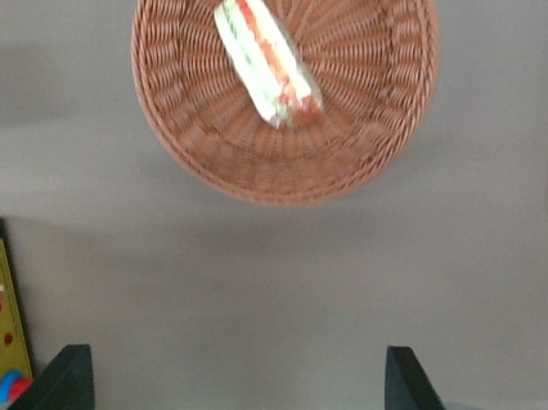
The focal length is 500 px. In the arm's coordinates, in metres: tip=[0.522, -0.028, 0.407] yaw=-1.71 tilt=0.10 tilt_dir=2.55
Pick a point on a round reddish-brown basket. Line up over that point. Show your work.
Round reddish-brown basket: pixel (162, 72)
Going straight down, the gripper lands at: (281, 152)
Error right in the picture ≈ -0.118 m
Error up in the picture ≈ 0.086 m
Picture right, in the arm's axes = (cos(yaw), sin(yaw)) = (cos(-1.71), sin(-1.71)) = (-0.139, -0.990)
Picture up, in the arm's axes = (-sin(yaw), cos(yaw)) = (0.990, -0.139)
Move = error right * picture right + error up * picture up = -0.118 * (-0.139, -0.990) + 0.086 * (0.990, -0.139) = (0.102, 0.105) m
Goal = tip + move = (0.522, -0.028) + (0.102, 0.105) = (0.624, 0.077) m
Length of the move = sqrt(0.102^2 + 0.105^2) = 0.146 m
Lined up already (within 0.02 m)? 0.146 >= 0.02, so no
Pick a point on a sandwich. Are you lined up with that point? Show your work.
Sandwich: pixel (268, 57)
Going straight down, the gripper lands at: (281, 152)
Error right in the picture ≈ -0.008 m
Error up in the picture ≈ 0.099 m
Picture right, in the arm's axes = (cos(yaw), sin(yaw)) = (cos(-1.71), sin(-1.71)) = (-0.139, -0.990)
Picture up, in the arm's axes = (-sin(yaw), cos(yaw)) = (0.990, -0.139)
Move = error right * picture right + error up * picture up = -0.008 * (-0.139, -0.990) + 0.099 * (0.990, -0.139) = (0.099, -0.006) m
Goal = tip + move = (0.522, -0.028) + (0.099, -0.006) = (0.621, -0.034) m
Length of the move = sqrt(0.099^2 + (-0.006)^2) = 0.099 m
Lined up (within 0.02 m)? 0.099 >= 0.02, so no
